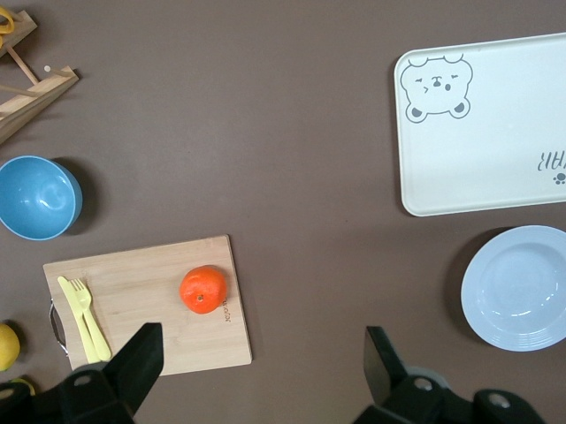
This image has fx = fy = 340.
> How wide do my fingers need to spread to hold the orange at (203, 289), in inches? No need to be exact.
3 inches
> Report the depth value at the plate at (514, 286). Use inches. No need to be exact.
23 inches
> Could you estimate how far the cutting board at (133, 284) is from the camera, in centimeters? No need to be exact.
59 centimeters
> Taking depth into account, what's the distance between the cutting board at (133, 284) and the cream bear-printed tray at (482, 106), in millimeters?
656 millimeters
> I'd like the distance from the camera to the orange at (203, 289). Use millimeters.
533 millimeters
